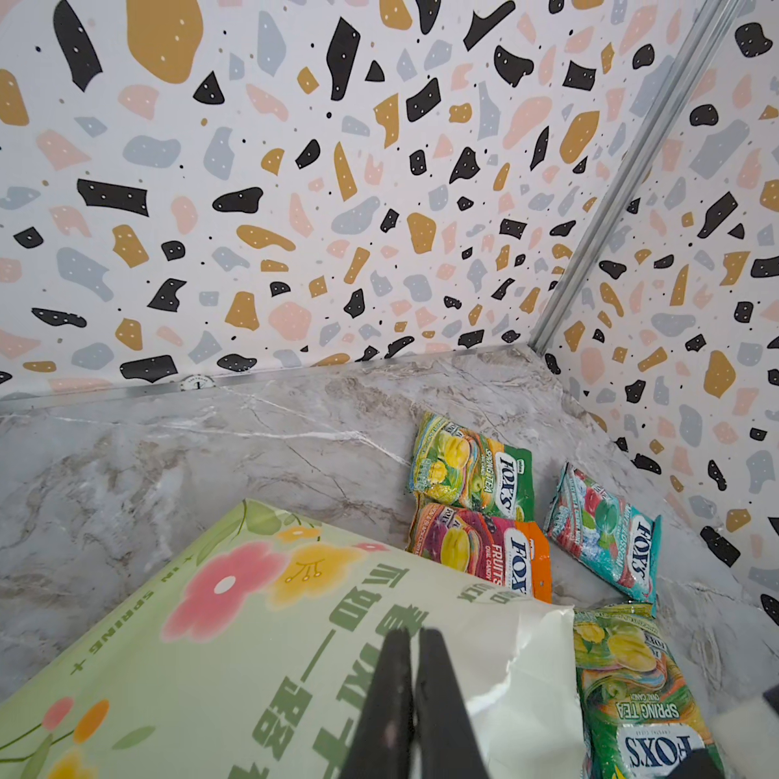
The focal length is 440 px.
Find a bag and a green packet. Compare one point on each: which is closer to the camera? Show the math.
Bag: pixel (491, 547), depth ≈ 46.0 cm
Green packet: pixel (469, 472), depth ≈ 52.4 cm
Compare the depths: 46.0 < 52.4
Closer to the camera: bag
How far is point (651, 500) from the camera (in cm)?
63.8
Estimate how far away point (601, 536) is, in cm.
52.3
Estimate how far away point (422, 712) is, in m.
0.072
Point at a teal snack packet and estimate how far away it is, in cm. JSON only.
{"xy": [599, 528], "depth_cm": 52.8}
